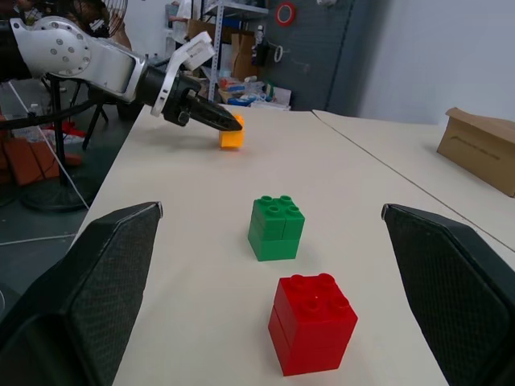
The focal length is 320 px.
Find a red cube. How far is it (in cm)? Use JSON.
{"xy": [312, 322], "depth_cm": 14.6}
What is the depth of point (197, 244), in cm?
25.2
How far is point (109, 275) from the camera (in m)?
0.066
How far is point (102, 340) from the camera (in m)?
0.062
